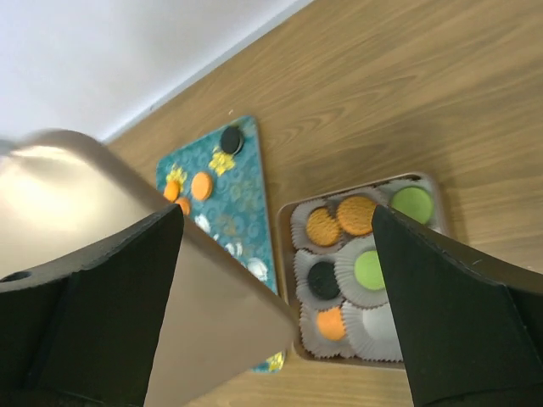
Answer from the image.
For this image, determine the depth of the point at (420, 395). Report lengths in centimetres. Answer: About 10.3 cm
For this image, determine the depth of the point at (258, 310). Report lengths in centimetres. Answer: About 20.2 cm
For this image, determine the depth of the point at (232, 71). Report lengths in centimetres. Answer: About 60.0 cm
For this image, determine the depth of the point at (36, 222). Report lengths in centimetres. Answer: About 15.2 cm
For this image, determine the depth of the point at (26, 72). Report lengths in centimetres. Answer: About 49.9 cm
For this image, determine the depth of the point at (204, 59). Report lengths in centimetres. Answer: About 53.1 cm
